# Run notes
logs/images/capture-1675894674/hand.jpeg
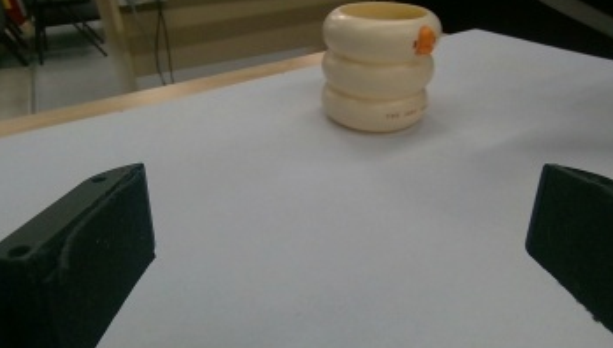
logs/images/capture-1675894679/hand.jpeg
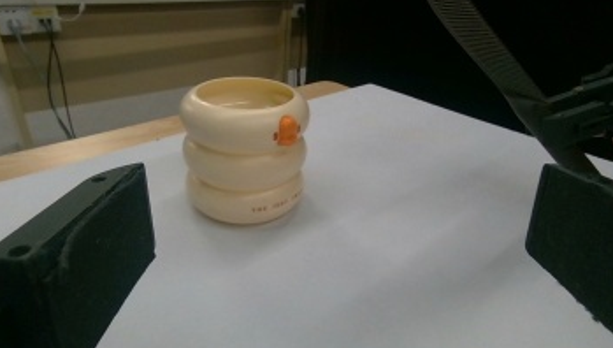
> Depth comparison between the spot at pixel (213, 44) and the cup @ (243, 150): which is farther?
The spot at pixel (213, 44)
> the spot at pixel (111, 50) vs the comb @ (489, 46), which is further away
The spot at pixel (111, 50)
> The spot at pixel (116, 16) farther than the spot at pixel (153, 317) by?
Approx. 115.0 centimeters
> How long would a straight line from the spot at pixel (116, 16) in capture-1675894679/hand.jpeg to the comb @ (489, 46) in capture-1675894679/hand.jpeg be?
Approx. 148.9 centimeters
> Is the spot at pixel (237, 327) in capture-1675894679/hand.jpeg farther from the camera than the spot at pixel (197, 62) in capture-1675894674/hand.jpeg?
No
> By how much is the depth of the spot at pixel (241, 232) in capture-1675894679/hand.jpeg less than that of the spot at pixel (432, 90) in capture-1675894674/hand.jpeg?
13.7 centimeters
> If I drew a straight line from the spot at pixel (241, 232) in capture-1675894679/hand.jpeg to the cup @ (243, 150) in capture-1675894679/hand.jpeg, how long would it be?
Approx. 7.4 centimeters
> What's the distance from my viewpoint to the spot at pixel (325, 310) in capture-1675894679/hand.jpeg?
Approx. 25.0 centimeters
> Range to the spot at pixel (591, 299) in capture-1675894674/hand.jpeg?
Approx. 7.9 centimeters
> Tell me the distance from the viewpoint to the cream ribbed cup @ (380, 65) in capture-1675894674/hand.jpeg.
Approx. 32.0 centimeters
